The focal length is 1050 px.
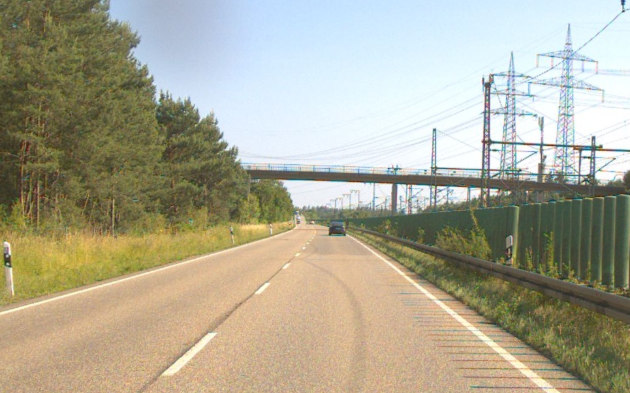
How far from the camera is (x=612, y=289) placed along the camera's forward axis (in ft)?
47.0

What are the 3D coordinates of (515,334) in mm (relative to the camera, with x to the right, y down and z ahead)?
(2828, 1859, 14705)

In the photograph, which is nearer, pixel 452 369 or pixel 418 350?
pixel 452 369

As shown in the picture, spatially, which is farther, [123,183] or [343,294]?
[123,183]

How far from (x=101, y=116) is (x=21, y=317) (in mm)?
24624

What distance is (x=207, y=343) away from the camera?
13.2m

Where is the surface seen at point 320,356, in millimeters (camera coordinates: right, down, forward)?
(67, 1760, 12155)

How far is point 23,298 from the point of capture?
2082 centimetres

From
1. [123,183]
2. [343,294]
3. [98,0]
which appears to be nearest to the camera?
[343,294]

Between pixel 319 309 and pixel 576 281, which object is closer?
pixel 576 281

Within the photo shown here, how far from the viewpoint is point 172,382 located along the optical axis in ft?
33.3

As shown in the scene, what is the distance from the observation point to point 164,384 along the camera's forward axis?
9.88m

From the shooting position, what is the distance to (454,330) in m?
15.2

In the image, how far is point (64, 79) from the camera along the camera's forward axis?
45.3 m

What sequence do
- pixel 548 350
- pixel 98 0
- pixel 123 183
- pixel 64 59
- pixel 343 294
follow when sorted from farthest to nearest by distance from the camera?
pixel 123 183 → pixel 98 0 → pixel 64 59 → pixel 343 294 → pixel 548 350

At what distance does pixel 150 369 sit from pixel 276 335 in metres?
3.60

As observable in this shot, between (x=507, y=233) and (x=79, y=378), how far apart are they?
14563 millimetres

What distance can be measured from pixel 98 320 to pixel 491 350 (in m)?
6.61

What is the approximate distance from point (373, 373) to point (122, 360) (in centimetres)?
288

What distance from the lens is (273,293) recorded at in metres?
22.6

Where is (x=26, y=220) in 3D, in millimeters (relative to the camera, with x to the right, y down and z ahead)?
(-9817, 787, 36478)

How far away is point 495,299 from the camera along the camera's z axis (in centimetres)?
1870

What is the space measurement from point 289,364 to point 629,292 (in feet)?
15.8
